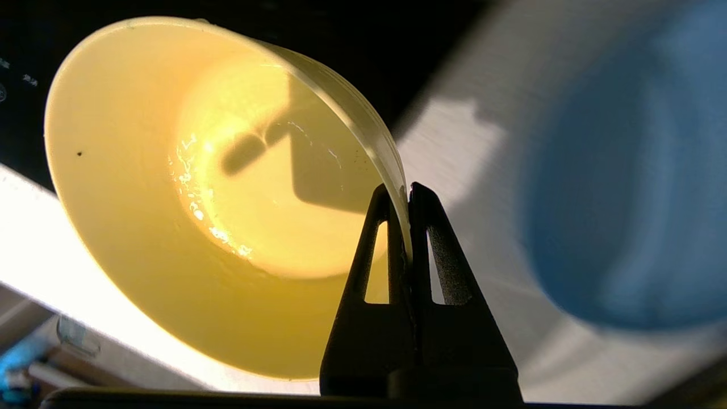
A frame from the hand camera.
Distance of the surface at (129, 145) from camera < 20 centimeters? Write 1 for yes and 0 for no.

1

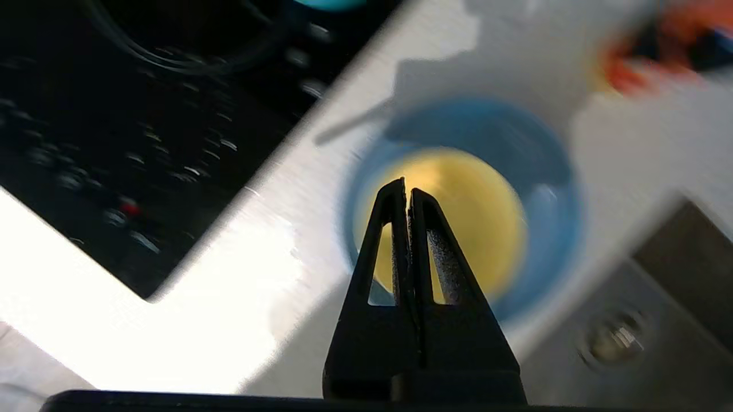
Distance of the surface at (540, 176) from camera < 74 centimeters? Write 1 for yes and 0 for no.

1

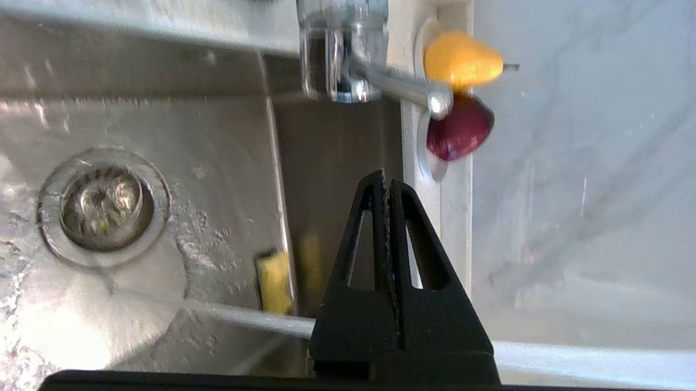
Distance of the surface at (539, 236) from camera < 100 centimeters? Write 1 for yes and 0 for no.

1

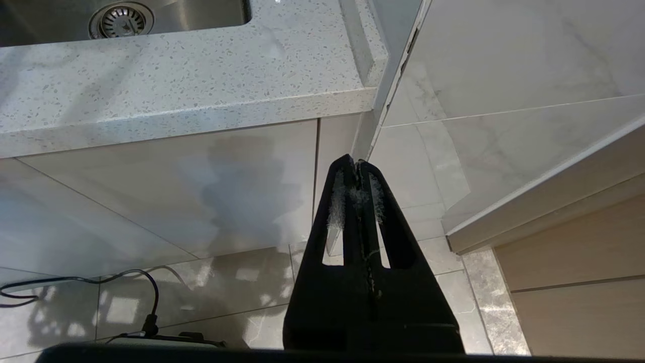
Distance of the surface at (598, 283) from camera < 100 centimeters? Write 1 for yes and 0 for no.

1

